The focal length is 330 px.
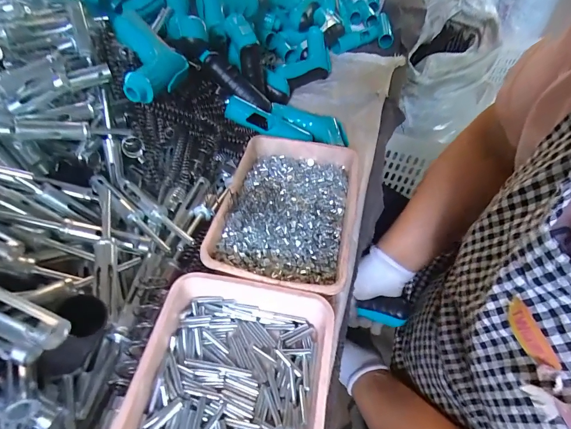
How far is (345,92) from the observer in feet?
1.908

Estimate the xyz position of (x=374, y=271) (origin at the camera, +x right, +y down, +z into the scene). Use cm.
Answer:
(12.6, 8.1, 46.4)

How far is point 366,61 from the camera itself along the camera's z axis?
2.187ft

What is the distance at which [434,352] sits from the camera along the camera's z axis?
376mm

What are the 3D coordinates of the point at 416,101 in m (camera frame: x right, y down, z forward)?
(0.362, -0.312, 0.910)

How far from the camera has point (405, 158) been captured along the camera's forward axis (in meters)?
1.015

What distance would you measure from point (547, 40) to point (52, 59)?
19.47 inches

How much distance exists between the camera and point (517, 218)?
9.90 inches

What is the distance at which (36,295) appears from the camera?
25.9 centimetres

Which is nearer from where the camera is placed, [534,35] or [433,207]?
[433,207]

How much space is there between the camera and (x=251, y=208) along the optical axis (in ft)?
1.198

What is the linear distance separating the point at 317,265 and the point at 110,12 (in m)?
0.500

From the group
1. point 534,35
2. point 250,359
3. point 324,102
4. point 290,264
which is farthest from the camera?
point 534,35

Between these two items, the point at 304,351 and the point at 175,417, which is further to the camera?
the point at 304,351

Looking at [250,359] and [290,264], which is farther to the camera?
[290,264]

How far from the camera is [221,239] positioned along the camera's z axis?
0.336m

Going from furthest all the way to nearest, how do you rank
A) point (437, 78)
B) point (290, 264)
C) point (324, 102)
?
point (437, 78), point (324, 102), point (290, 264)

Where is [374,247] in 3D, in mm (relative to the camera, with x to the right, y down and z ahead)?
(126, 47, 467)

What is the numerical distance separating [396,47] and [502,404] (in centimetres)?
66.9

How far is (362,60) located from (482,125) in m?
0.337

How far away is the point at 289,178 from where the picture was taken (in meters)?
0.405

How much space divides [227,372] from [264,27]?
2.021 ft

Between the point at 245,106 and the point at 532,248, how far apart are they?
1.101ft
